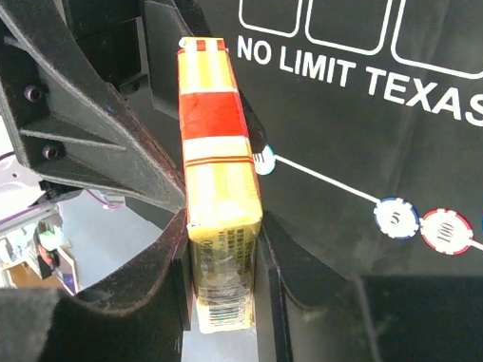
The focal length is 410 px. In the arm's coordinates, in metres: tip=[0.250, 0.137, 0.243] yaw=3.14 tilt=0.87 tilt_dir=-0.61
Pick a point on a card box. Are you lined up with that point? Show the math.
Card box: at (218, 169)
Going straight down, the gripper lands at: (444, 97)
Gap right in the image ~ 0.011 m (measured in the arm's xy plane; from this camera angle, the point appears left of the landing spot)
Gap up in the image ~ 0.027 m (measured in the arm's xy plane; from this camera angle, the point appears below the landing spot)
Image right, in the arm's axes = (cos(yaw), sin(yaw)) = (cos(3.14), sin(3.14)) = (-1.000, 0.002)
Image up, in the arm's axes = (-sin(yaw), cos(yaw)) = (-0.002, -1.000)
Move = gap right * image right + gap up * image up = 0.011 * (-1.000, 0.002) + 0.027 * (-0.002, -1.000) = (-0.011, -0.027) m
New position = tip + move = (0.250, 0.137) + (-0.011, -0.027) = (0.239, 0.110) m
Length of the move = sqrt((-0.011)**2 + (-0.027)**2) = 0.029 m
Lined up (within 0.02 m)? 0.029 >= 0.02, so no
